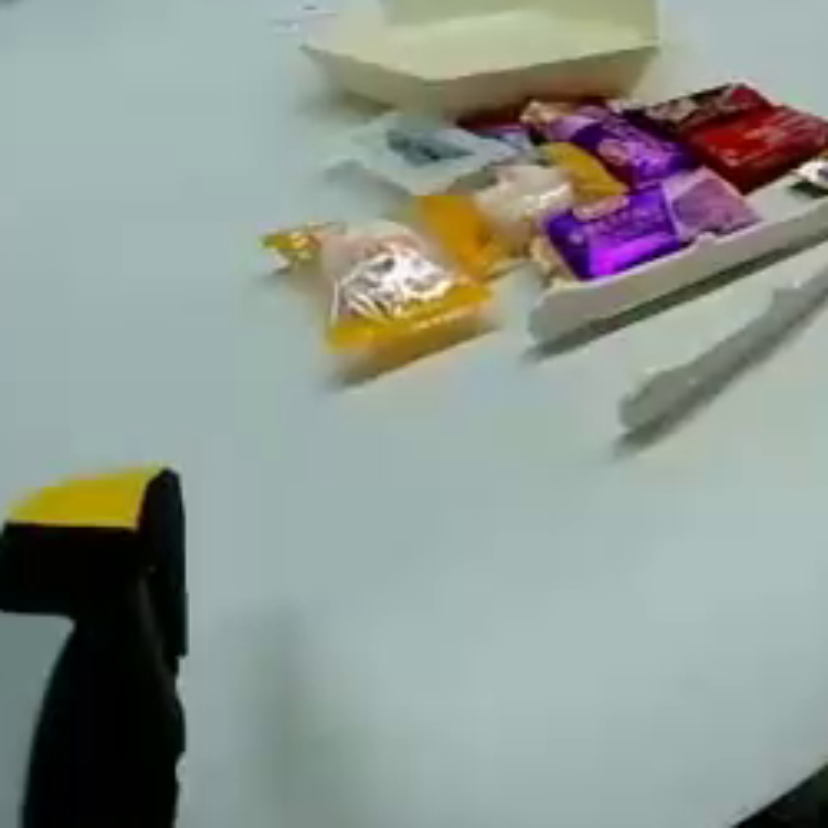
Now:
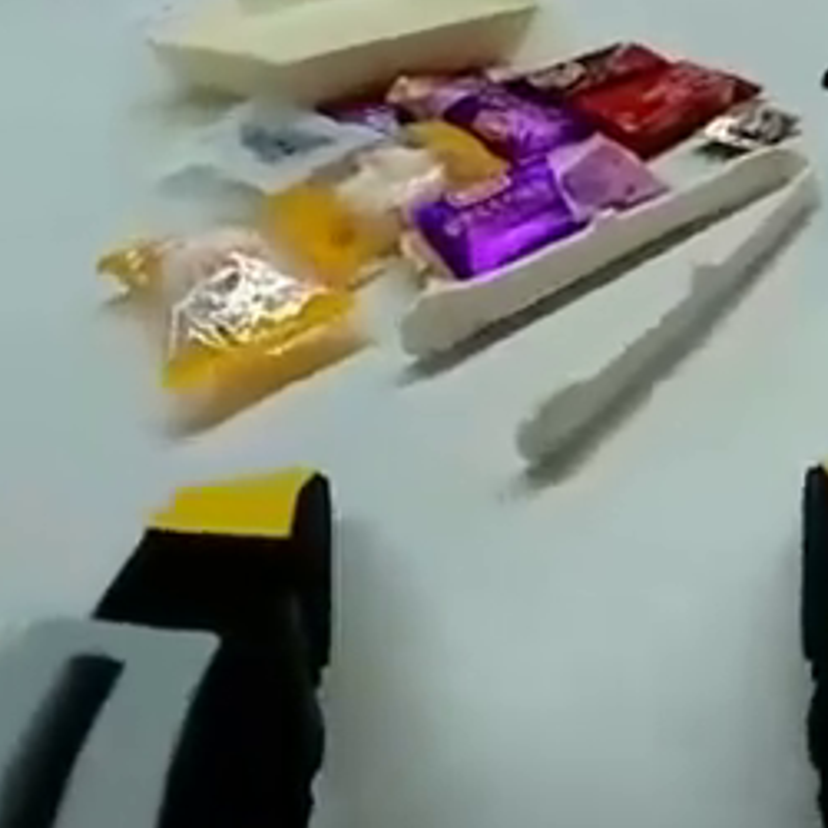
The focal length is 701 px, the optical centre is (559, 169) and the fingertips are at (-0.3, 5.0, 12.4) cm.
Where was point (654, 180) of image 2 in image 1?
[749, 211]
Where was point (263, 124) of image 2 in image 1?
[409, 132]
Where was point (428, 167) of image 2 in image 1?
[557, 183]
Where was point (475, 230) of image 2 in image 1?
[596, 240]
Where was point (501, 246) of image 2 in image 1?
[617, 256]
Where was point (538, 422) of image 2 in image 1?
[638, 399]
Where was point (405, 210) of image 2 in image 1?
[537, 219]
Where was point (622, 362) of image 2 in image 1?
[710, 358]
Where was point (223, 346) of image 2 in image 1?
[379, 317]
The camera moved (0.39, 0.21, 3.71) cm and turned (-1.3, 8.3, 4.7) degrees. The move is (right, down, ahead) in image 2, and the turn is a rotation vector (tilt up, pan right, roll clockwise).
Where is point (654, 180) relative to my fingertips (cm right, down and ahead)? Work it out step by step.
Match in image 1: (749, 211)
Lens distortion: small
With the camera's turn undone = (749, 211) rotated by (1.3, -8.3, -4.7) degrees = (645, 183)
Shift in x = 645 − 654 = -9 px, too small to triangulate
Depth ≈ 21.2 cm
Right of the camera = (x − centre x) × depth / focal length = (654 − 559) × 21.2 / 701 = 2.9 cm
Down from the camera = (y − centre y) × depth / focal length = (180 − 169) × 21.2 / 701 = 0.3 cm
From the fingertips = (right, down, depth) − fingertips = (2.9, 0.3, 21.2) − (-0.3, 5.0, 12.4) = (3.2, -4.7, 8.8) cm
Is that point where the fingertips would close? no
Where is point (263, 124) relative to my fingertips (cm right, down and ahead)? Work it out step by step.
Match in image 1: (409, 132)
Lens distortion: too large to triangulate
Depth ≈ 25.8 cm
Right of the camera ≈ -11.7 cm
Down from the camera ≈ -1.8 cm
From the fingertips = (right, down, depth) − fingertips = (-11.7, -1.8, 25.8) − (-0.3, 5.0, 12.4) = (-11.4, -6.8, 13.4) cm
Is that point where the fingertips would close? no
